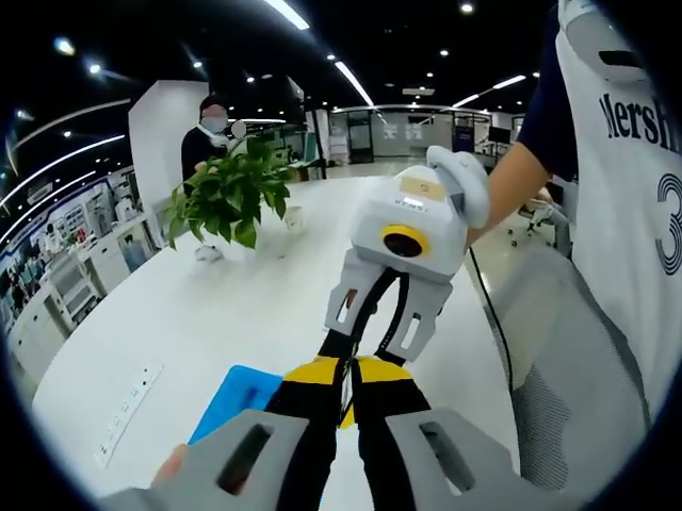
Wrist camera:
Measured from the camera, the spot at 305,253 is 24.5 inches away.
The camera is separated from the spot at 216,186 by 18.4 inches.
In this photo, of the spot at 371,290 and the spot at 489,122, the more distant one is the spot at 489,122.
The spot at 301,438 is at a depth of 1.8 inches.
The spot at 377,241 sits 5.3 inches from the camera.
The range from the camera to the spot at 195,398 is 9.3 inches.
